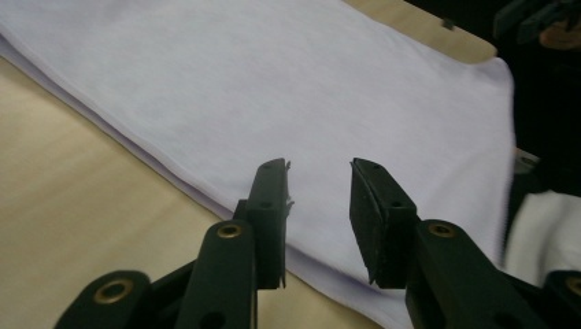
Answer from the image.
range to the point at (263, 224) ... 76mm.
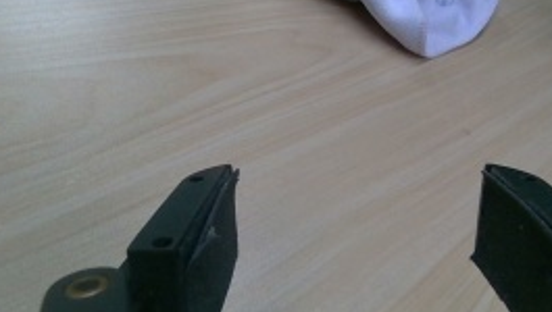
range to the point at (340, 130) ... 232mm.
